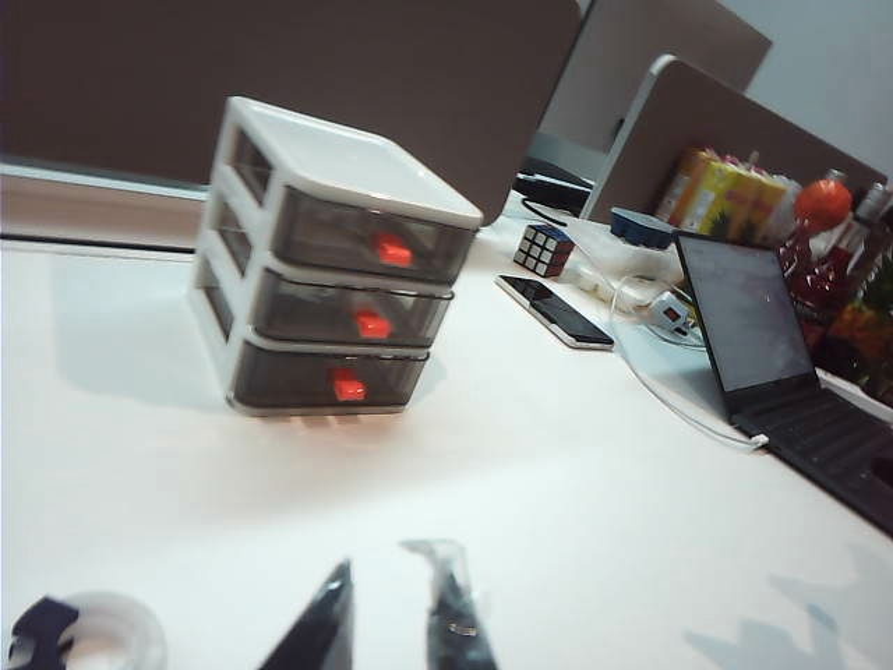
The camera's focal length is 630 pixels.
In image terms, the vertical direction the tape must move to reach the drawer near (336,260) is up.
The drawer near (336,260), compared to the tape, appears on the right side in the image.
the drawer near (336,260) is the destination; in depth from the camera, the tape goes farther
